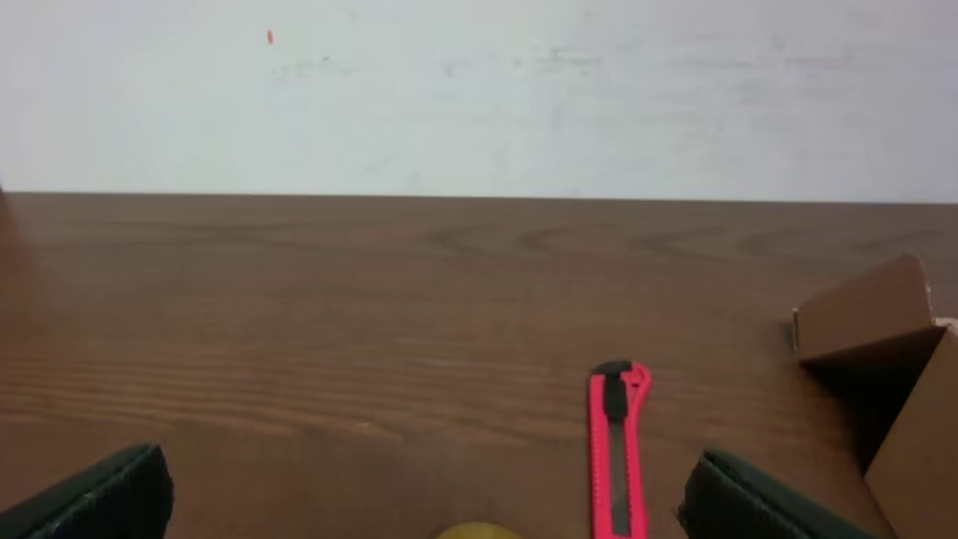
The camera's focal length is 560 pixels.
Q1. my fingertips and the box at <889, 353>, less than 200 mm apart? True or false?
A1. false

